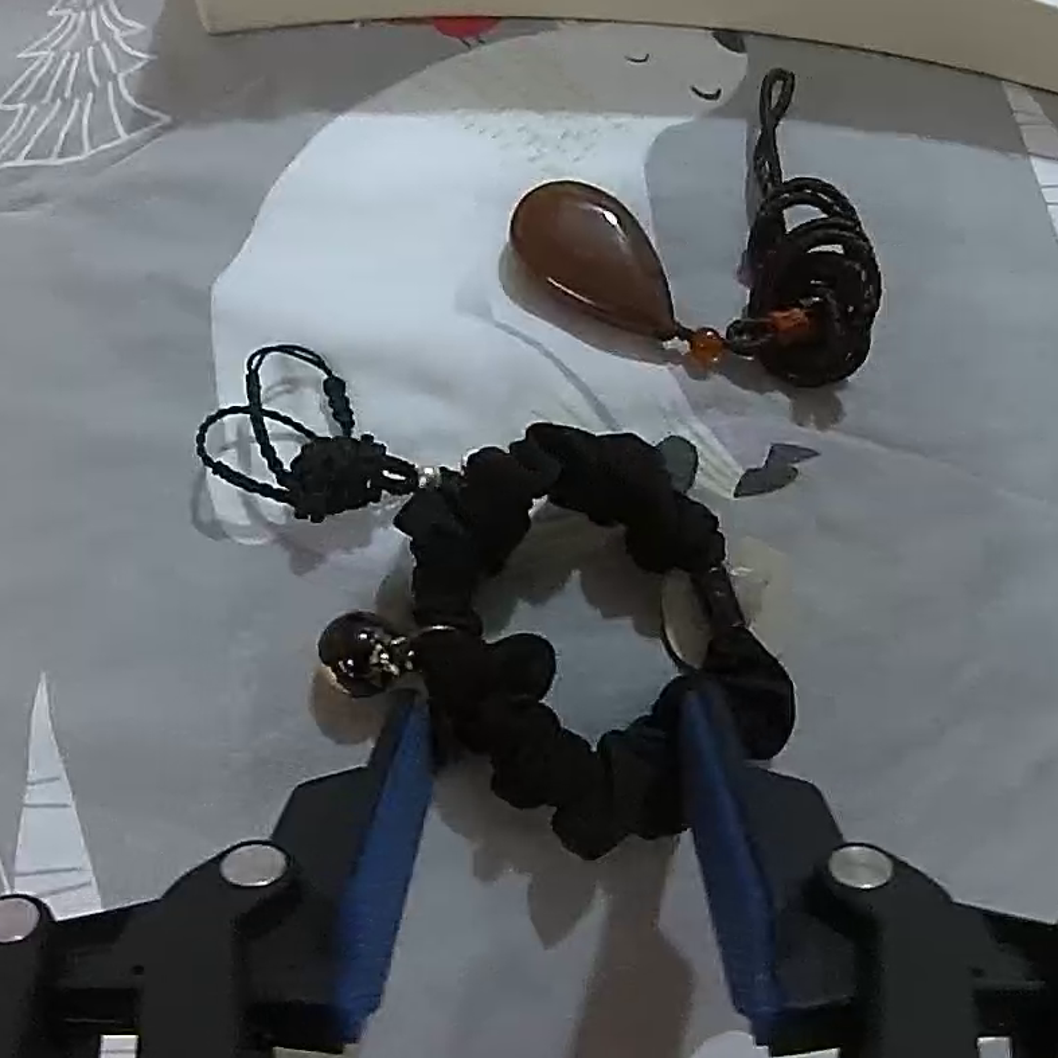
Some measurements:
how long is the brown teardrop pendant actually, not in the image
(in cm)
Answer:
3.4
the depth at the brown teardrop pendant in cm?
Answer:
15.0
